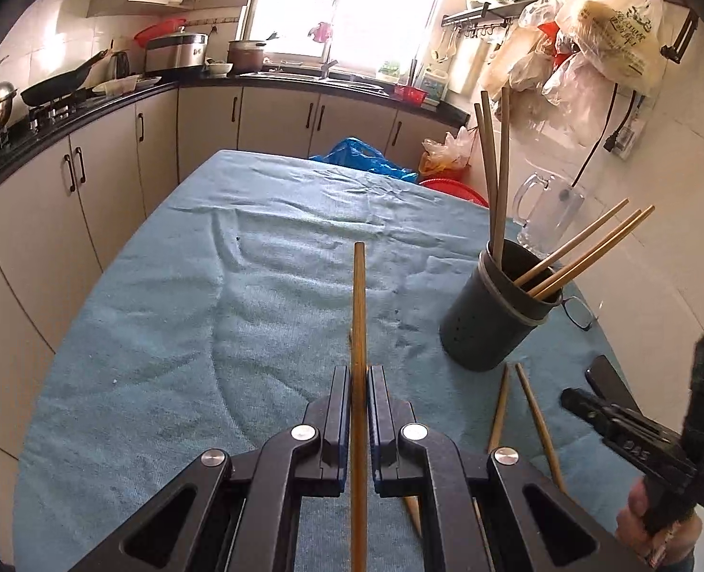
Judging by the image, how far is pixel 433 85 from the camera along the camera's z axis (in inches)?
55.32

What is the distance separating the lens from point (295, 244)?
0.32 metres

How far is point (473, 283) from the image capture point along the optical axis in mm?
231

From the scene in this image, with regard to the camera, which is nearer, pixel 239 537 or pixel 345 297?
pixel 239 537

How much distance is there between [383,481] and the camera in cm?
6.3

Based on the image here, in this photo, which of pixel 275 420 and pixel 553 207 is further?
pixel 553 207

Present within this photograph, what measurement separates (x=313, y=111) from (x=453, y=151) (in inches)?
25.76

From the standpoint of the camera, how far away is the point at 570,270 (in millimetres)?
200

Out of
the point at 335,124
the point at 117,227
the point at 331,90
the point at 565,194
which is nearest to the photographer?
the point at 565,194

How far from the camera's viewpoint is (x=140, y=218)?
3.520 ft

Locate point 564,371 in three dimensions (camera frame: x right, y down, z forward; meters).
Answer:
(0.257, 0.101, 0.277)

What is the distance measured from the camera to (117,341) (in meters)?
0.18

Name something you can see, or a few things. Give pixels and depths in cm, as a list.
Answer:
- tabletop [170, 362]: 18.5 cm

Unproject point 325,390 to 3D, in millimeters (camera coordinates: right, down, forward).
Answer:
(-20, 76, 206)

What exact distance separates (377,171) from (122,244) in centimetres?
106.4

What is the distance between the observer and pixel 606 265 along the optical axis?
0.48 metres

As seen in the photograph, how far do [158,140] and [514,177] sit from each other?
1.49m

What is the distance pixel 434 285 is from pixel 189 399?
272 mm
